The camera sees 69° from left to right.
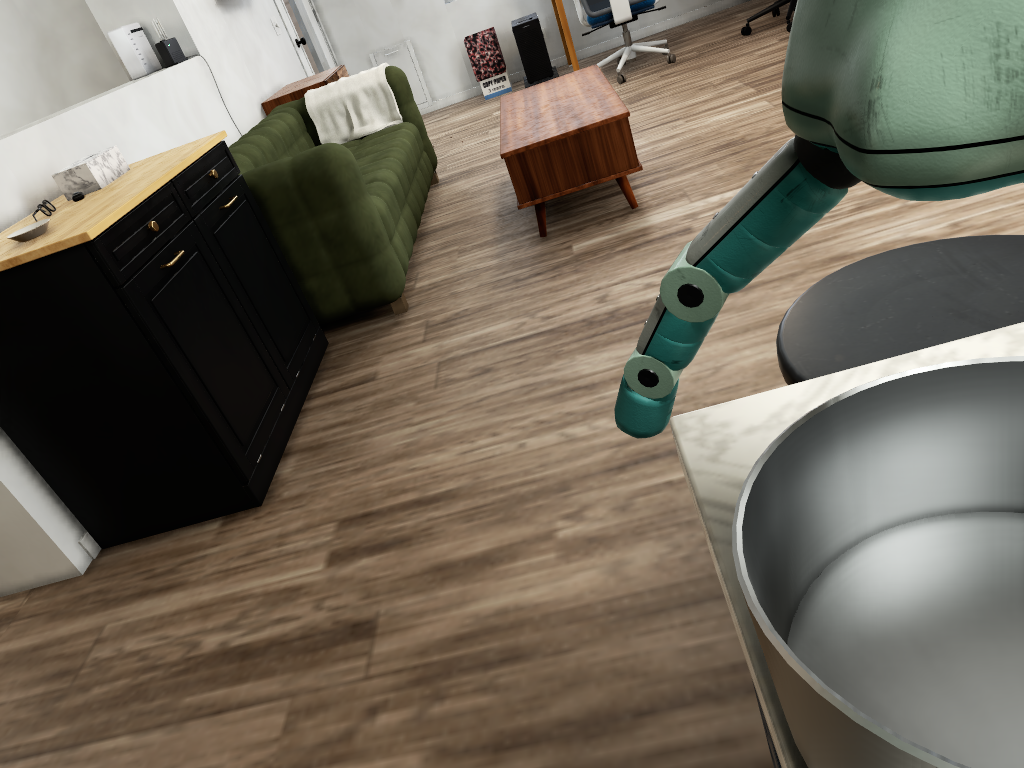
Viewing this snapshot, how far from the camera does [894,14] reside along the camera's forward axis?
12.2cm

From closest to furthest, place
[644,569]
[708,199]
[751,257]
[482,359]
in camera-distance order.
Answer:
[751,257]
[644,569]
[482,359]
[708,199]

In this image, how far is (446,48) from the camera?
6.486 m

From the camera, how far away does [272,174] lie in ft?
8.951

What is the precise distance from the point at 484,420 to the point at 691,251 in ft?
6.600

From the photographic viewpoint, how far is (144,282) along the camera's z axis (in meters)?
1.932

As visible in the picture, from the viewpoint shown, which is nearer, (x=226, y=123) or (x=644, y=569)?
(x=644, y=569)

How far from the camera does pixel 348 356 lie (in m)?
2.886

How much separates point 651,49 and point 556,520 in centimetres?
454.1

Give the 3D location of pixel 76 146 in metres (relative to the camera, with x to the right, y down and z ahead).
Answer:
(-1.576, -0.859, 2.720)

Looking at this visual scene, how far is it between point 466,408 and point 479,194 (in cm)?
215.1

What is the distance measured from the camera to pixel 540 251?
10.343 ft

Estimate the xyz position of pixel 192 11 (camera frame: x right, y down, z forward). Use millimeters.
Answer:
(-1692, -1973, 3982)

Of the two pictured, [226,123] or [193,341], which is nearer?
[193,341]

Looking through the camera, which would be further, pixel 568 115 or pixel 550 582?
pixel 568 115

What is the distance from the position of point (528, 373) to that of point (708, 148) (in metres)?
1.846

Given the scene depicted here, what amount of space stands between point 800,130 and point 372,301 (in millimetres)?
2890

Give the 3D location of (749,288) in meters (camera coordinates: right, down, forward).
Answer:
(0.741, -0.298, 2.346)

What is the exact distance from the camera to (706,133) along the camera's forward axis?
12.310 ft

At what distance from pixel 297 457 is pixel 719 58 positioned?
407.8 centimetres

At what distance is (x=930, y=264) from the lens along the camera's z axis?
772 mm

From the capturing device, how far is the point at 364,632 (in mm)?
1641

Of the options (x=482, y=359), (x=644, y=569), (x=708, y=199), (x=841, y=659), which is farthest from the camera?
(x=708, y=199)
